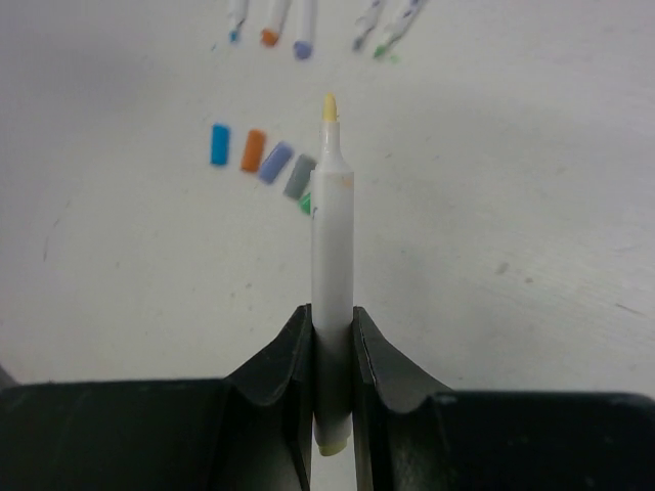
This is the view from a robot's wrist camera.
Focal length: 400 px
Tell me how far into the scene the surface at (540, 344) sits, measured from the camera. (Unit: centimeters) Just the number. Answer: 21.9
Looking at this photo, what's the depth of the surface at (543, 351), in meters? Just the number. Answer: 0.218
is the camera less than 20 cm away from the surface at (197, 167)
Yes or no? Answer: No
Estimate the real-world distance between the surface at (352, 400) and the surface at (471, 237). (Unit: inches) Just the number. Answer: 5.9
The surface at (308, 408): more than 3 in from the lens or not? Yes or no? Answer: Yes
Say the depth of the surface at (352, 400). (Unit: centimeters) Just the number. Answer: 12.4
